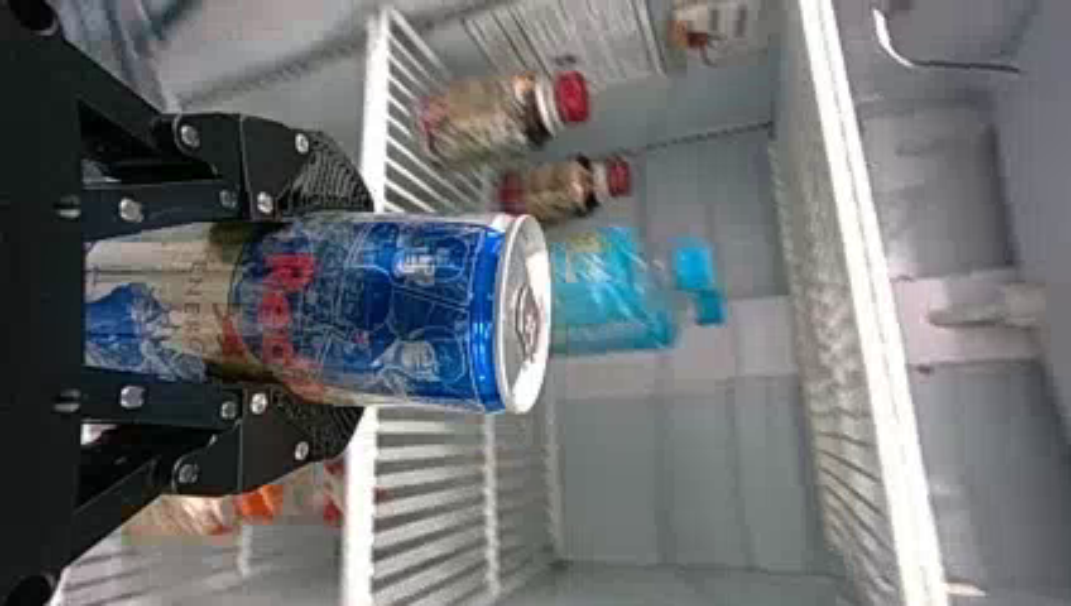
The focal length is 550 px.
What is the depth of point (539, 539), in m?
0.568
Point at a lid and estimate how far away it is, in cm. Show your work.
Location: (521, 309)
Edge pixels: (522, 218), (522, 412)
Size in pixels = 412 - 218 = 194 px
Real size ≈ 4.9 cm
Distance from the camera = focal length · real size / size in pixels = 550 · 4.9 / 194 = 13.9 cm
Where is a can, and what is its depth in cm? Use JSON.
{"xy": [377, 309], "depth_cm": 12.6}
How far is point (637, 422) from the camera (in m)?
0.609
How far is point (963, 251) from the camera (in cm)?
52.7
